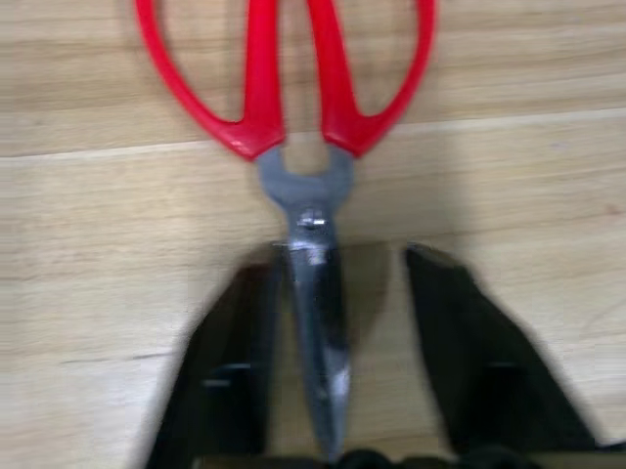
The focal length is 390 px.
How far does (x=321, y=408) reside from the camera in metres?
0.100

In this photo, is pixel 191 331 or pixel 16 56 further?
pixel 16 56

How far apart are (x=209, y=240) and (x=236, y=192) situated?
1.5 centimetres

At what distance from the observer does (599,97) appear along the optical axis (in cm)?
12.3

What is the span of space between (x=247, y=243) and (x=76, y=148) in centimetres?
5.6

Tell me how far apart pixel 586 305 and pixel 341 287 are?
0.076m

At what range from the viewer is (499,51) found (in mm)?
122

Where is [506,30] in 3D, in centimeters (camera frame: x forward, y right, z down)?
(12.3, 6.3, -6.7)

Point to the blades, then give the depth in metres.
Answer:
(315, 323), 0.103 metres

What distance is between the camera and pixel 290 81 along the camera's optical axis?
11.0cm

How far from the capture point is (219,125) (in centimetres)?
10.2

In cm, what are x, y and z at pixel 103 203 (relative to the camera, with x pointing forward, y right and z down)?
(10.6, -5.8, -0.9)

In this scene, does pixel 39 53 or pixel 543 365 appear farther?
pixel 39 53

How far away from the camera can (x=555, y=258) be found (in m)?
0.117

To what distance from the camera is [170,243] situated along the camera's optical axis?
0.349 feet

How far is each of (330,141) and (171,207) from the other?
0.157 feet

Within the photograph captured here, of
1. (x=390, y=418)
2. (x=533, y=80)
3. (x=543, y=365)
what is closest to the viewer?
(x=543, y=365)

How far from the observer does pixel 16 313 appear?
10.1 cm
